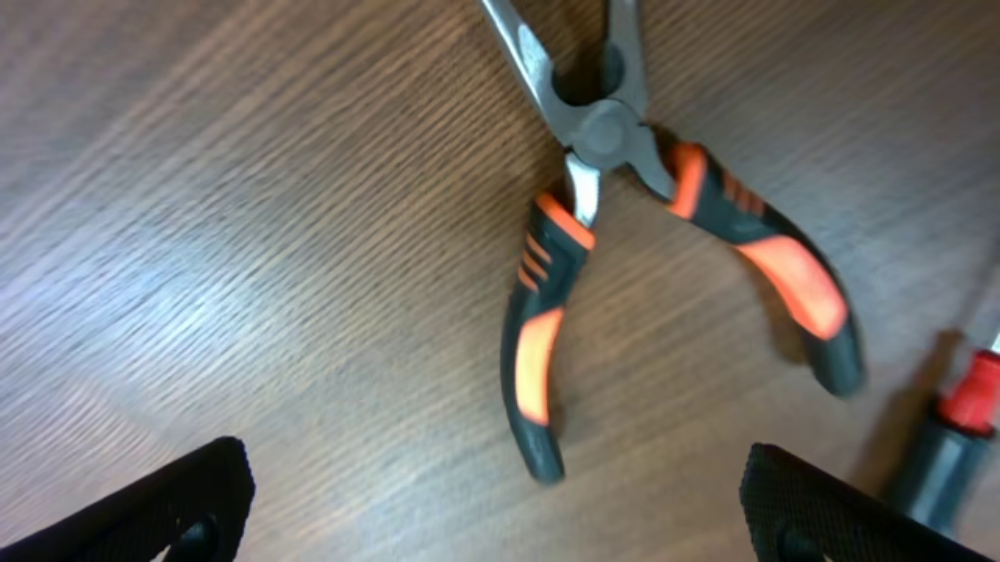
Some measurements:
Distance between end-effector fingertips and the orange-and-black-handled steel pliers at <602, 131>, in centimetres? approx 7.8 cm
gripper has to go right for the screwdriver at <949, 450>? yes
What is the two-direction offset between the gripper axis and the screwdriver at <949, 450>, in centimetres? Right: 14.2 cm, down: 4.3 cm.
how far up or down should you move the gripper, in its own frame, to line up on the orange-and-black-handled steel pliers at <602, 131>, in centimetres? Up: 5.3 cm.
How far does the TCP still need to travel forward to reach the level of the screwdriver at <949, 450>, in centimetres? Roughly 5.0 cm.
